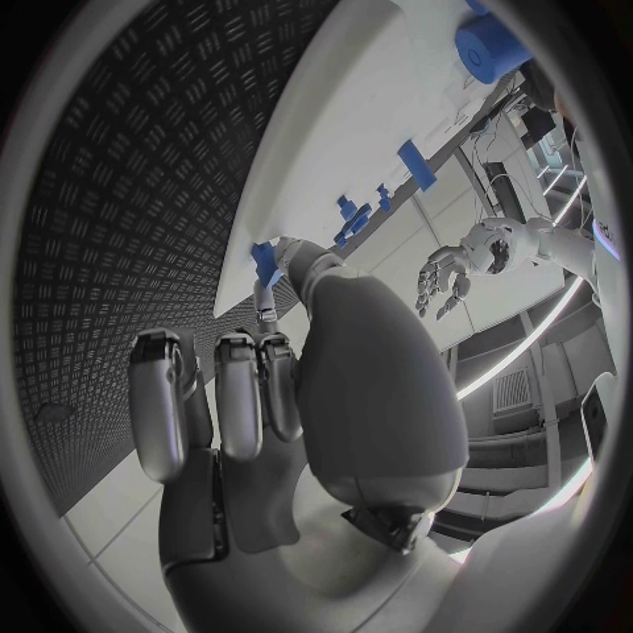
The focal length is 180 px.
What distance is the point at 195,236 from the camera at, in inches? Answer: roughly 3.0 in
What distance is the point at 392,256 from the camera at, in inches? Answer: roughly 58.5 in
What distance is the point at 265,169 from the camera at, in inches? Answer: roughly 2.7 in
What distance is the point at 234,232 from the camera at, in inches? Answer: roughly 3.7 in
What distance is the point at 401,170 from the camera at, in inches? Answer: roughly 8.0 in
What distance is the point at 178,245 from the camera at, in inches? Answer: roughly 2.7 in
